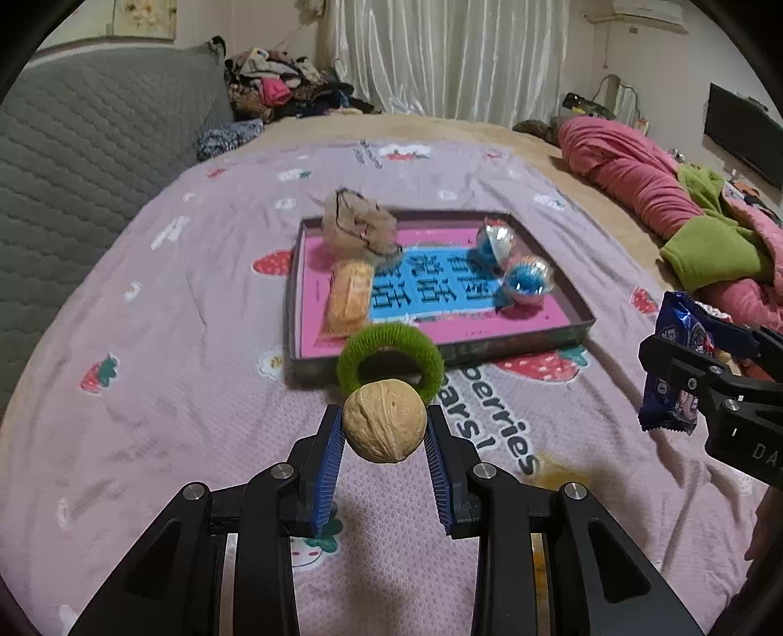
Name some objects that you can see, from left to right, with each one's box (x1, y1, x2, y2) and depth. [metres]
- wrapped bread snack: [322, 188, 403, 269], 0.327 m
- wrapped bread snack: [323, 260, 374, 338], 0.270 m
- green fuzzy ring: [337, 322, 444, 404], 0.209 m
- wrapped bread snack: [343, 379, 427, 463], 0.101 m
- blue foil-wrapped ball: [476, 222, 516, 270], 0.323 m
- blue foil-wrapped ball: [503, 255, 554, 304], 0.279 m

